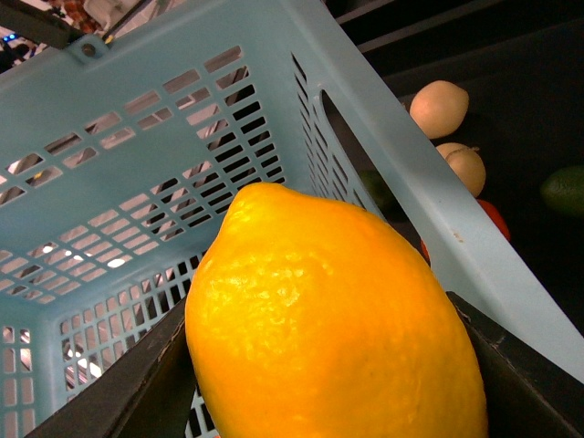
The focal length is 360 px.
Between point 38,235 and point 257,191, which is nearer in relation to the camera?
point 257,191

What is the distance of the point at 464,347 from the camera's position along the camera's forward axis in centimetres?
7.4

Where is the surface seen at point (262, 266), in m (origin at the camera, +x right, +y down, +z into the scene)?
(-0.006, 0.009, 0.073)

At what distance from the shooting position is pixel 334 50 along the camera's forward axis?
16.9 cm

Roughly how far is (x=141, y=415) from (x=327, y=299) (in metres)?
0.039

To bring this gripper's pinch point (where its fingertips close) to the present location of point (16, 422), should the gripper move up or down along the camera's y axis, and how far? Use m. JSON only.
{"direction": "down", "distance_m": 0.140}

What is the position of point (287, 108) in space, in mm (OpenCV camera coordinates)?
(-3, -84, 266)

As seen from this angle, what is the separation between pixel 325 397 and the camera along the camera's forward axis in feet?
0.205

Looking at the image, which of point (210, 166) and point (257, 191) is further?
point (210, 166)

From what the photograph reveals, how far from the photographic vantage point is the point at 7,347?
0.314 m

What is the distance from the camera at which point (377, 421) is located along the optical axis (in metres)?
0.062

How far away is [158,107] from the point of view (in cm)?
24.0

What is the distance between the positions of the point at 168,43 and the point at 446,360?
22.2 cm

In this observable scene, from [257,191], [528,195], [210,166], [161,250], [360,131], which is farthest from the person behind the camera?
[528,195]

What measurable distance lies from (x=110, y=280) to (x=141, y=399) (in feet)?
1.085

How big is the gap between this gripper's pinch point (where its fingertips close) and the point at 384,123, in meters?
0.083

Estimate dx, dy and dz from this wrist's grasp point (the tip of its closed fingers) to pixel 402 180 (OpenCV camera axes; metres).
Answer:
(0.034, -0.039, 0.038)

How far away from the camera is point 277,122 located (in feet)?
0.924

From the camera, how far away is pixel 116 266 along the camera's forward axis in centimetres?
34.7

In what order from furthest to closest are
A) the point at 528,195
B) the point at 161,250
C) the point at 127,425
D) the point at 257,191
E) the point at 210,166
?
the point at 528,195
the point at 161,250
the point at 210,166
the point at 257,191
the point at 127,425

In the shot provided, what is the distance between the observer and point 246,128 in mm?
292

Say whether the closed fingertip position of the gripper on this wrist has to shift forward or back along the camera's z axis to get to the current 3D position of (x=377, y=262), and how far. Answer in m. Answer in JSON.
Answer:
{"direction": "back", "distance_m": 0.027}

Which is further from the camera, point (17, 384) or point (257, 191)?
point (17, 384)

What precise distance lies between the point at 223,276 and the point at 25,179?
0.790ft

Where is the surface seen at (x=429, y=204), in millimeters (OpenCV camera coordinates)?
(49, -7, 129)

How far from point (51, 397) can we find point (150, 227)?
0.176 meters
